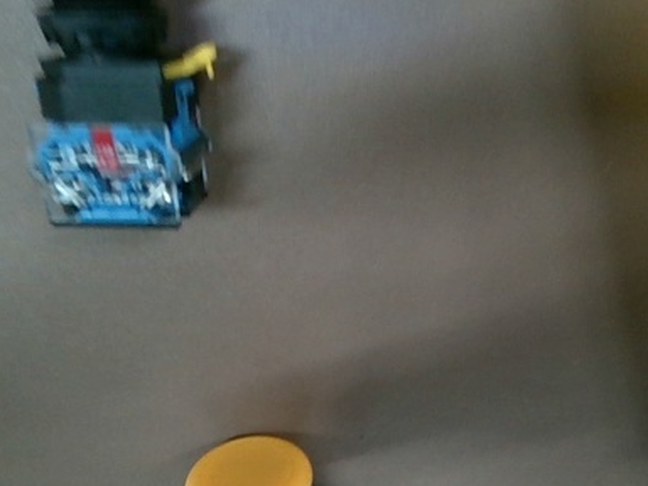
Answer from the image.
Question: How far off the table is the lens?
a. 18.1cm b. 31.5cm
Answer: a.

